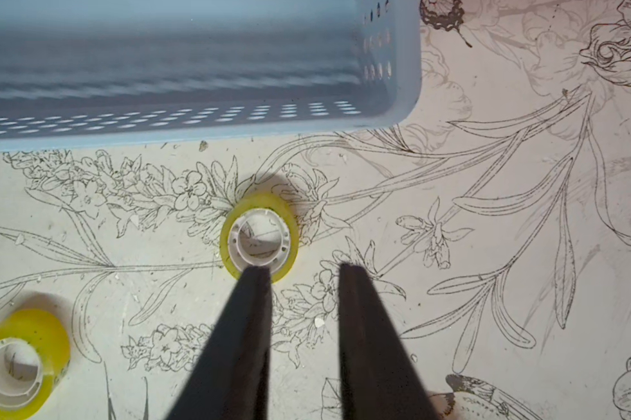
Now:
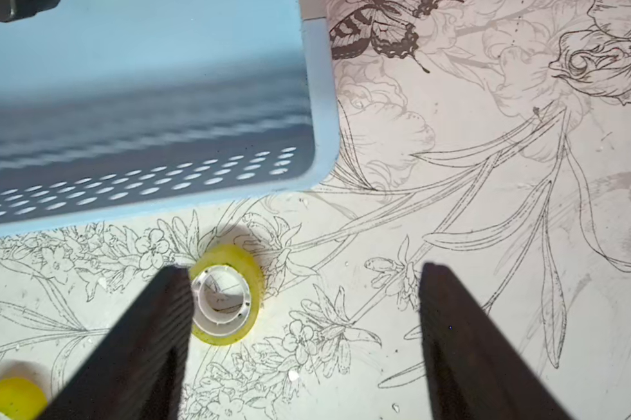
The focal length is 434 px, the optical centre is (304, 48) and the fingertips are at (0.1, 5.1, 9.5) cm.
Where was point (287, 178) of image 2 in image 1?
[368, 116]
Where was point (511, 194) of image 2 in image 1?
[536, 166]
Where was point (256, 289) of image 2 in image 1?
[293, 234]
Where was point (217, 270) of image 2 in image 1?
[255, 214]
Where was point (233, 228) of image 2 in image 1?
[271, 177]
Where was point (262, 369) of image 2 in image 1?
[289, 314]
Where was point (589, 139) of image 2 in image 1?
[609, 122]
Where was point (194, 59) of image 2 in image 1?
[249, 9]
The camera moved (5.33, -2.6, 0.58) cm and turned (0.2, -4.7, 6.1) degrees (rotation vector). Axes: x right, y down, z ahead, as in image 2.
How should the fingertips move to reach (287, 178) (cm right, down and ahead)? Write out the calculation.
Same point in image 1: (368, 116)
Lens distortion: small
Without the rotation = (368, 116) rotated by (-0.2, 4.7, -6.1) degrees = (412, 109)
Shift in x = 412 - 287 = 125 px
Pixels from centre = 412 - 304 = 108 px
Depth = (focal length * move right - pixels from centre * move ahead) / shift = (434 * 5.33 - 108 * 0.58) / 125 = (2313.22 - 62.64) / 125 = 2250.58 / 125 = 18.0 cm
Right of the camera ≈ -0.7 cm
Down from the camera ≈ 5.0 cm
Offset = (right, down, depth) - fingertips = (-0.7, 5.0, 18.0) - (0.1, 5.1, 9.5) = (-0.8, -0.1, 8.5) cm
Would closing now pinch that exact spot? no
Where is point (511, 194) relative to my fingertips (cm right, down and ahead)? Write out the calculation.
Same point in image 1: (536, 166)
Lens distortion: small
Without the rotation = (536, 166) rotated by (-0.2, 4.7, -6.1) degrees = (596, 145)
Shift in x = 596 - 511 = 85 px
Pixels from centre = 596 - 304 = 292 px
Depth = (focal length * move right - pixels from centre * move ahead) / shift = (434 * 5.33 - 292 * 0.58) / 85 = (2313.22 - 169.36) / 85 = 2143.86 / 85 = 25.2 cm
Right of the camera ≈ 12.0 cm
Down from the camera ≈ 7.9 cm
Offset = (right, down, depth) - fingertips = (12.0, 7.9, 25.2) - (0.1, 5.1, 9.5) = (11.9, 2.8, 15.7) cm
Would closing now pinch that exact spot? no
